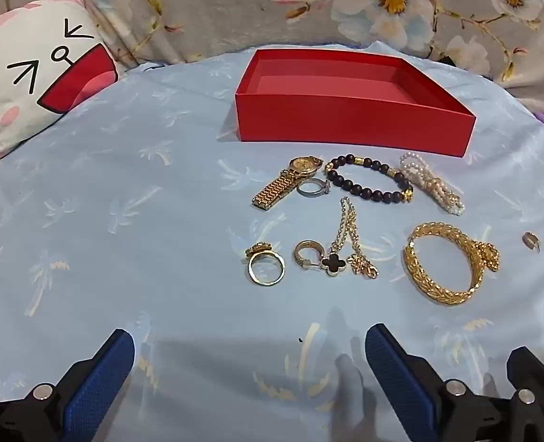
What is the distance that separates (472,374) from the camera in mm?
106

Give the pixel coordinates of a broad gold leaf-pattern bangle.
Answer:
(441, 264)

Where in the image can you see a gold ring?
(265,266)

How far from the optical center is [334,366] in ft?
0.39

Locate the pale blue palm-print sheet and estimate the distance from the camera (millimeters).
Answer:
(105, 221), 194 millimeters

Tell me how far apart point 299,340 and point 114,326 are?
9.8cm

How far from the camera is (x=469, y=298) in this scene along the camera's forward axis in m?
0.14

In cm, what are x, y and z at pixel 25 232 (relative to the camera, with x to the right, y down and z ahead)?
(-21.5, 0.5, 18.9)

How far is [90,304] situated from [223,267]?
0.08 metres

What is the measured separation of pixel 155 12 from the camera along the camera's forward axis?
460 millimetres

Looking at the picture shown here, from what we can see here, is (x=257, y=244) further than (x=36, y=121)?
No

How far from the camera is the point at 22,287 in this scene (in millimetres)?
146

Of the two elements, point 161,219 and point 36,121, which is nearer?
point 161,219

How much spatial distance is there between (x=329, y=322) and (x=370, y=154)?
17.5 centimetres

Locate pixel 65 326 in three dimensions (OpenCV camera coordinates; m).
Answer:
(-0.119, 0.059, 0.129)

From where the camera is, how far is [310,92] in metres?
0.38

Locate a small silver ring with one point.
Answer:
(312, 187)

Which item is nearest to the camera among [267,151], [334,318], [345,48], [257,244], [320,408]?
[320,408]

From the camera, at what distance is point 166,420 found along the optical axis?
0.10m

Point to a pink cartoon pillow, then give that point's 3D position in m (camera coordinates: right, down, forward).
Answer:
(25, 79), at (-0.409, -0.257, 0.318)

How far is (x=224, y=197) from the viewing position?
0.687 ft

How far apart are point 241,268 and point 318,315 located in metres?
0.05

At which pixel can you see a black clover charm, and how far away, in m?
(334, 263), 0.159 m
